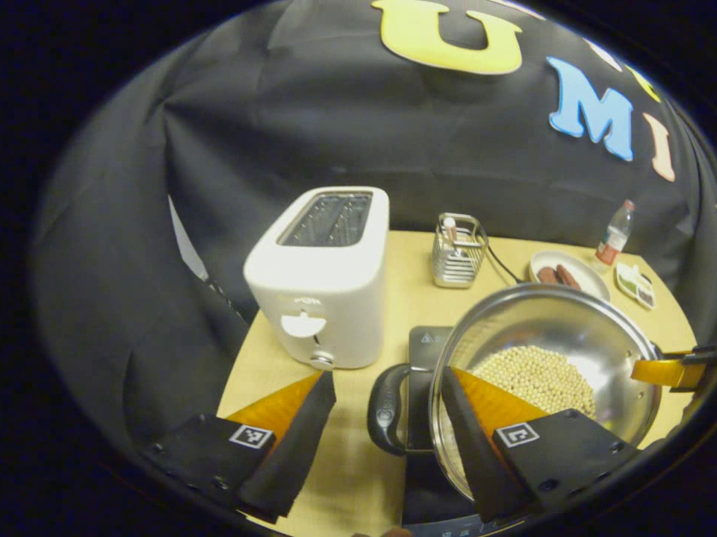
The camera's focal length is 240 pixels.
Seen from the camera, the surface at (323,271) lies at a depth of 6.6 in.
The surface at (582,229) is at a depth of 16.7 in.
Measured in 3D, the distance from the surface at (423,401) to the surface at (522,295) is 5.7 in.
